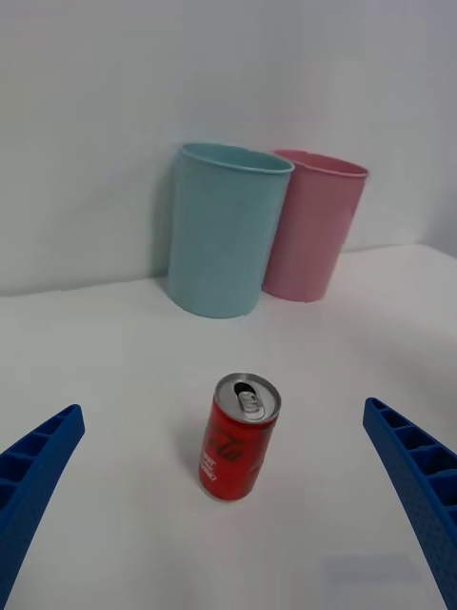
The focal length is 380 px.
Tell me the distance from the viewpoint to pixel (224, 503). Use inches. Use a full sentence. Pixel (224, 503) is at a depth of 12 inches.
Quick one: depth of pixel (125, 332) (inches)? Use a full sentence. Pixel (125, 332) is at a depth of 20 inches.
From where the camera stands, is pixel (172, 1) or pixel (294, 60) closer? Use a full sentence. Of the two, pixel (172, 1) and pixel (294, 60), the one nearest the camera is pixel (172, 1).
